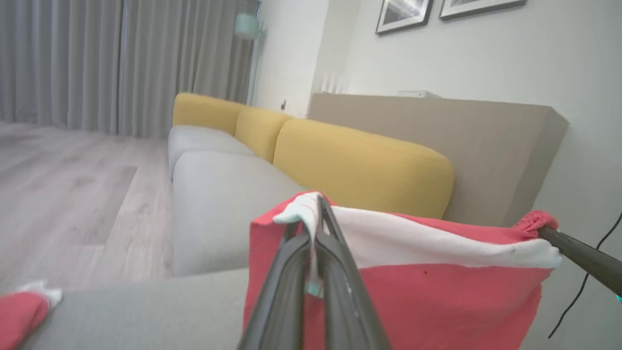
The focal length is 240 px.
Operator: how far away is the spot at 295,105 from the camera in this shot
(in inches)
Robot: 84.3in
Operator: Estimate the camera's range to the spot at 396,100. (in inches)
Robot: 46.9in
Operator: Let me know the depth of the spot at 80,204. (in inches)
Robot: 47.8in
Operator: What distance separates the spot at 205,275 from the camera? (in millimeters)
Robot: 440mm
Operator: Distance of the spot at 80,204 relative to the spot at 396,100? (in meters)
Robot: 1.749m
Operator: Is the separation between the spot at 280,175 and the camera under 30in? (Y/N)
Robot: N
